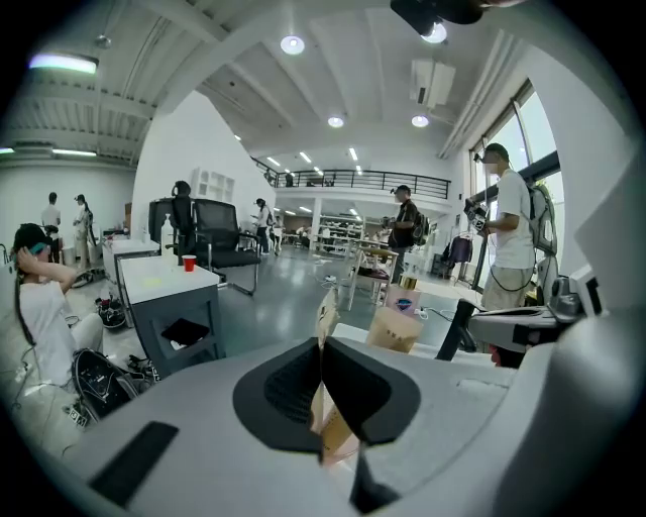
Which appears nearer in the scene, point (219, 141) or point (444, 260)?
point (219, 141)

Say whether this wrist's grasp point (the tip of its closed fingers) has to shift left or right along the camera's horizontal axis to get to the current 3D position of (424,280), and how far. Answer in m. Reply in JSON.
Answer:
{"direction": "right", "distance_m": 2.646}

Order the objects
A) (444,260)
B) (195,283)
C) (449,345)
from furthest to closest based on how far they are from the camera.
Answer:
1. (444,260)
2. (195,283)
3. (449,345)

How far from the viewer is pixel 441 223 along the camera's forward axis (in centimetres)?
475.7

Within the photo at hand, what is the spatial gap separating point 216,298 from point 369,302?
1661 mm

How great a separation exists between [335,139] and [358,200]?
2993 mm

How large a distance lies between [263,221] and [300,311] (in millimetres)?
2950

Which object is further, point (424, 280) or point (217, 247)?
point (424, 280)

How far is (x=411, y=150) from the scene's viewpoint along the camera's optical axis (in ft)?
15.526

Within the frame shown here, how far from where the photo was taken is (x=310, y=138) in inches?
225.46

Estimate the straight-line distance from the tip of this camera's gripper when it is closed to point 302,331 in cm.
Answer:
114.1

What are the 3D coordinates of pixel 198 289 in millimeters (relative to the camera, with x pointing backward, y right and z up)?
(-566, -545, -133)

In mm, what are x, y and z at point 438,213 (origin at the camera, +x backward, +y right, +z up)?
(-4665, 4254, 1671)

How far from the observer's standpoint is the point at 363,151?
5.571 m

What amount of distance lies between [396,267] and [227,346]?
2006 millimetres

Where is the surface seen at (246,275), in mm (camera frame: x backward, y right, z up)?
(-2218, -1149, -243)

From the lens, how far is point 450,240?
404.2 centimetres

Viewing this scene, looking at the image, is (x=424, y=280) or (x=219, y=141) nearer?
(x=219, y=141)

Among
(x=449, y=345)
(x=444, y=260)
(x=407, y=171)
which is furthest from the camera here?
(x=407, y=171)

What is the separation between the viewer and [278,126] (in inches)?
207.03

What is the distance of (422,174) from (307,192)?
4.506 m

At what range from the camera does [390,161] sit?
5136 mm

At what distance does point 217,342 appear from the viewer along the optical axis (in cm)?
69.4

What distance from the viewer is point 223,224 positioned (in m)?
1.431

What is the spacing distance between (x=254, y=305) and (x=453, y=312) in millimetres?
2537

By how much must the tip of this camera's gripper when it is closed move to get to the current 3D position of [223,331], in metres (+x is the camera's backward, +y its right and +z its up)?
(-0.814, -0.704, -0.462)

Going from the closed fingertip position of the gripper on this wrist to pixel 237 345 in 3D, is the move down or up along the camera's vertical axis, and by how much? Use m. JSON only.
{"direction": "down", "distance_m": 0.501}
